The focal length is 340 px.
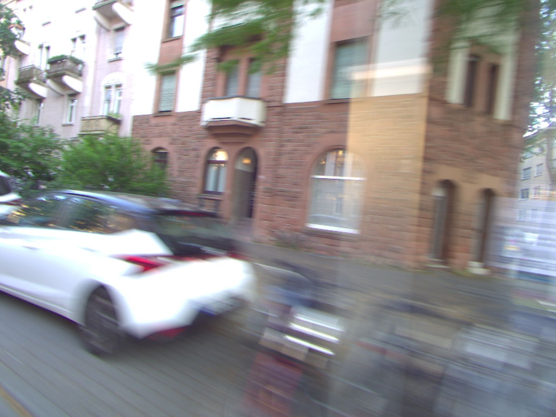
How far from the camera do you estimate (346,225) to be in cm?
1193

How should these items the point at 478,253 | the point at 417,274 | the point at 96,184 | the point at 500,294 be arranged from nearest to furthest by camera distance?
the point at 500,294, the point at 417,274, the point at 96,184, the point at 478,253

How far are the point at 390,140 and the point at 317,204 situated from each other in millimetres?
11213

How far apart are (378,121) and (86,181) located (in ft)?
41.5

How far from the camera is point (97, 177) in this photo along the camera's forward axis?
1165 cm

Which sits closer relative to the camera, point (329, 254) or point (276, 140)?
point (329, 254)

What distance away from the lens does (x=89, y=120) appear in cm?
1942

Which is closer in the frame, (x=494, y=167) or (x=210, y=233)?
(x=210, y=233)

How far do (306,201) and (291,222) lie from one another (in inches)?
38.1

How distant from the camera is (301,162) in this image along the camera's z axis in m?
12.8

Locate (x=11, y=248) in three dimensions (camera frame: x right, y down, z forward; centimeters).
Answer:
(-297, 43, 394)

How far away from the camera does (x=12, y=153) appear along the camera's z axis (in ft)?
44.1

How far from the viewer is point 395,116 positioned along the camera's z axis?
4.81 ft

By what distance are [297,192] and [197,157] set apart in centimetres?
546

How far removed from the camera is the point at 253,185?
15.4 metres

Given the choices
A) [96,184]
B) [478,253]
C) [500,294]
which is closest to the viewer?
[500,294]

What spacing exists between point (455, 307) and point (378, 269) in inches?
131

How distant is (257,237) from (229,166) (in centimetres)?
320

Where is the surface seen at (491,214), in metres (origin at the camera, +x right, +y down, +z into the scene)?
(7.78, 0.21, 12.15)

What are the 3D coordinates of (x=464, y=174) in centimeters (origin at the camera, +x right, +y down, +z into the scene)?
(621, -110, 1123)

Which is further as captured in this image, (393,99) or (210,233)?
(210,233)

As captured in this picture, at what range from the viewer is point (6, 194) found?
6578 millimetres

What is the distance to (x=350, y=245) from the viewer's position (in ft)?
37.6
